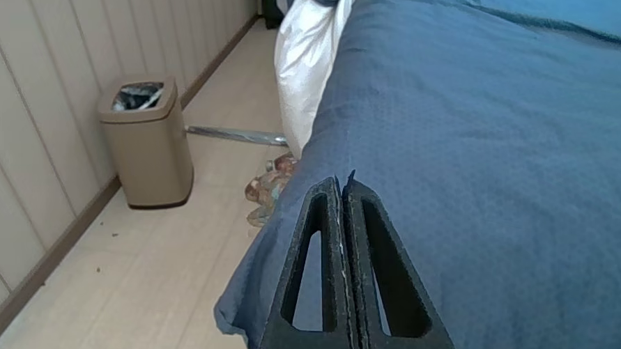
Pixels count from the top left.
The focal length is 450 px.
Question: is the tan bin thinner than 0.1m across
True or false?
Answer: False

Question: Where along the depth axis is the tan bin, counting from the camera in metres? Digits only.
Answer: 0.947

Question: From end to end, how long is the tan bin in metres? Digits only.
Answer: 0.309

